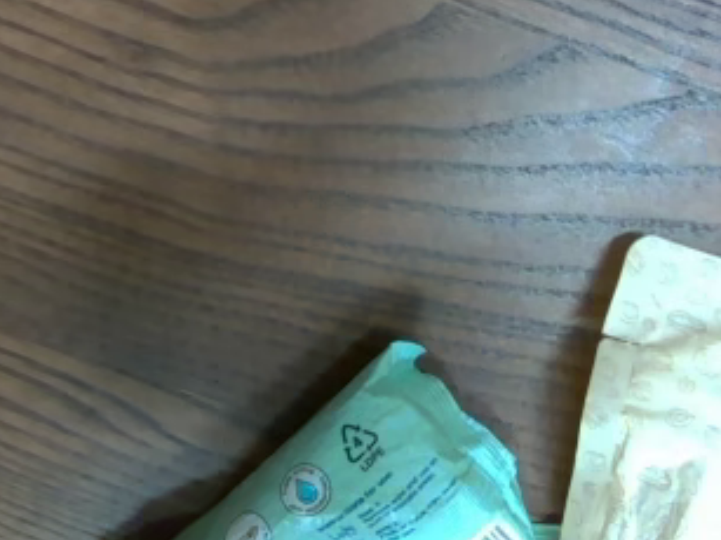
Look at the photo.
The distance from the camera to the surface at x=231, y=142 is 200 millimetres.
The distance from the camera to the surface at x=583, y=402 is 209 millimetres.
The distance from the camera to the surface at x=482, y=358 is 207 millimetres.
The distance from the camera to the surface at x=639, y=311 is 189 millimetres.
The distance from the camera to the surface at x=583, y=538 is 192 millimetres.
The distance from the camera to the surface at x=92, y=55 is 197 millimetres.
